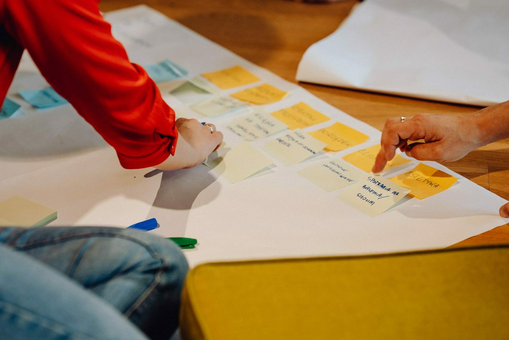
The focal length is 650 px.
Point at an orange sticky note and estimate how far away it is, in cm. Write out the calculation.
Pixel: (424, 181)
Edges: (389, 178), (457, 180)
Size in the image = sqrt((457 - 389)^2 + (180 - 178)^2) = 68 px
Real size: about 10.1 cm
Depth = focal length * real size / size in the image = 650 * 10.1 / 68 = 96.5 cm
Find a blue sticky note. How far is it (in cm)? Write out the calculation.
Pixel: (43, 98)
Edges: (19, 94), (68, 102)
Size in the image = sqrt((68 - 19)^2 + (102 - 94)^2) = 50 px
Real size: about 8.8 cm
Depth = focal length * real size / size in the image = 650 * 8.8 / 50 = 114.4 cm
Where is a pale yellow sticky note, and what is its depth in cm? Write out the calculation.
Pixel: (373, 195)
Edges: (337, 196), (409, 191)
Size in the image = sqrt((409 - 337)^2 + (196 - 191)^2) = 72 px
Real size: about 10.4 cm
Depth = focal length * real size / size in the image = 650 * 10.4 / 72 = 93.9 cm
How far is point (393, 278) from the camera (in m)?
0.695
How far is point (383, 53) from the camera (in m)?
1.296
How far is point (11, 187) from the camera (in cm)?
94.8
